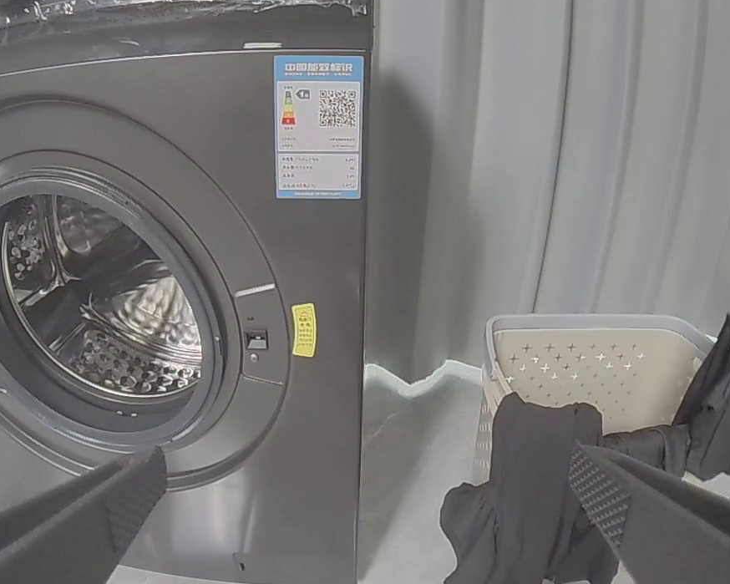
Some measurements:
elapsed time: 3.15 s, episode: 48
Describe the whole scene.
A dark grey front-loading machine with an open round door stands on the left, showing its shiny metal drum and carrying a blue and white label and a small yellow sticker. To the right, a cream basket with cut-out holes has dark fabric hanging over its edge, in front of a pale curtain-like backdrop. Two dark gripper fingers reach in from the bottom of the view.
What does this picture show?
It shows a gripper's view of an open washing machine next to a basket with dark fabric draped over it.
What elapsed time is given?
3.15 s
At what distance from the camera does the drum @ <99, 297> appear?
0.710 meters
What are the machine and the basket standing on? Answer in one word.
Floor
